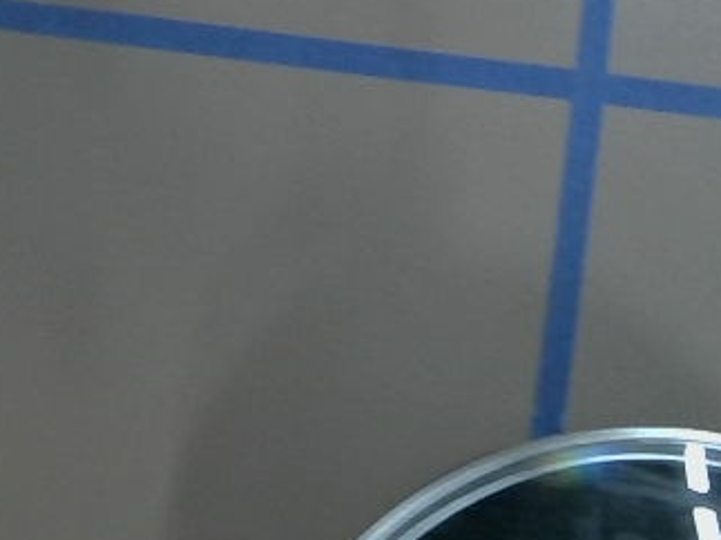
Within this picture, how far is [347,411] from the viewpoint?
1.026 feet

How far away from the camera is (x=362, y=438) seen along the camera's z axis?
311 mm

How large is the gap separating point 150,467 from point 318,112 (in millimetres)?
118

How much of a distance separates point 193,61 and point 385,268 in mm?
88

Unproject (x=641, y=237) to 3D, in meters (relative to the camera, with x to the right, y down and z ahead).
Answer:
(0.086, -0.010, 0.312)

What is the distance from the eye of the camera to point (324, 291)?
1.039 feet

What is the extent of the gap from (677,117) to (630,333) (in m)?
0.069

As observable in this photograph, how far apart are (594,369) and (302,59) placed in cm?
13.1

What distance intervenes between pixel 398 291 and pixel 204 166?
0.071m

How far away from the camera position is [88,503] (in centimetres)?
31.5

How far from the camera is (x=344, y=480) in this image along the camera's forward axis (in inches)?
12.22

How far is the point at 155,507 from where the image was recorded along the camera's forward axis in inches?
12.34

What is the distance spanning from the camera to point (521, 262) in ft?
1.029

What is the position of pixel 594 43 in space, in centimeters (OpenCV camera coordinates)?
(7.3, -7.1, 31.9)

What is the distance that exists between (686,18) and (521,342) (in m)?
0.114

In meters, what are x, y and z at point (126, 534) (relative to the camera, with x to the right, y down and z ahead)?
(-0.069, 0.078, 0.313)

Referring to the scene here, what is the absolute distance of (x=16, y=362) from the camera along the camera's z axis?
320mm

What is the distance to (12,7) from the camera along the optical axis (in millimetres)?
331
